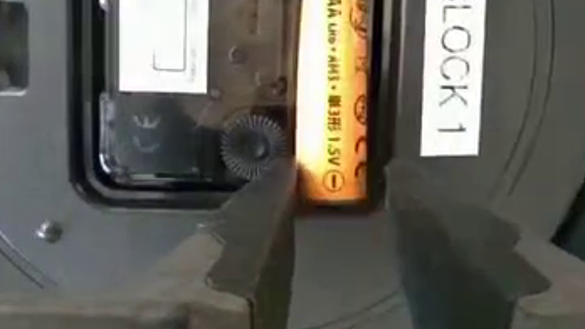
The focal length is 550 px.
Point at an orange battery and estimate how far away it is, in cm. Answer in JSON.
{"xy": [333, 39], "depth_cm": 10.6}
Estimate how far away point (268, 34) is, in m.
0.111
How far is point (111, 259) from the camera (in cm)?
11.5
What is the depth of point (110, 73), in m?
0.110
